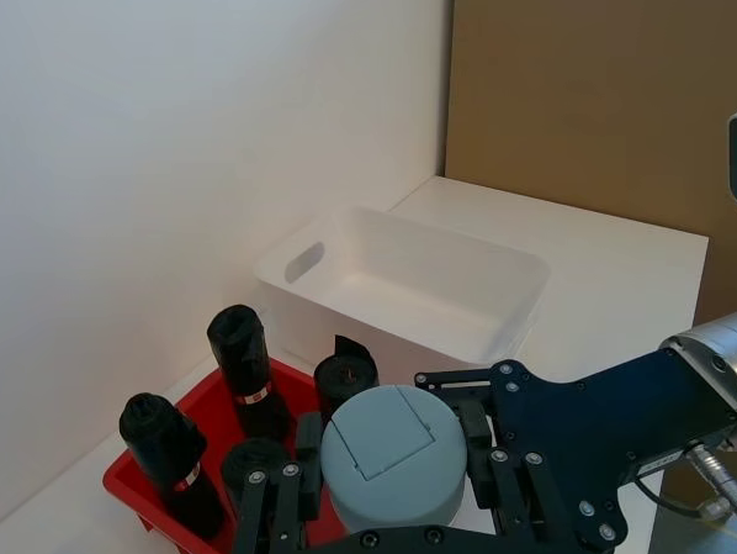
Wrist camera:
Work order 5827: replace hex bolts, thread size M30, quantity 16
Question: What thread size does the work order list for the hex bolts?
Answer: M30

Question: Which one's nearer, the point at [659, 273] or the point at [551, 354]?
Answer: the point at [551, 354]

Question: Check whether the point at [61, 70] lies at a greater depth than the point at [584, 126].
Answer: no

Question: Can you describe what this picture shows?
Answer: A robot gripper holds a round grey-blue object near a red tray of black rolls, with a white plastic bin on a white table behind them.

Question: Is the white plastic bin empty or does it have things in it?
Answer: The white plastic bin is empty.

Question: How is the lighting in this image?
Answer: The lighting is soft and fairly dim, but the objects are still easy to make out.

Question: Find the depth of the point at [514, 311]. Roughly is fine.
Answer: ~24 in

Question: Under 20 in from the camera, the point near [407, 275]?
Answer: no

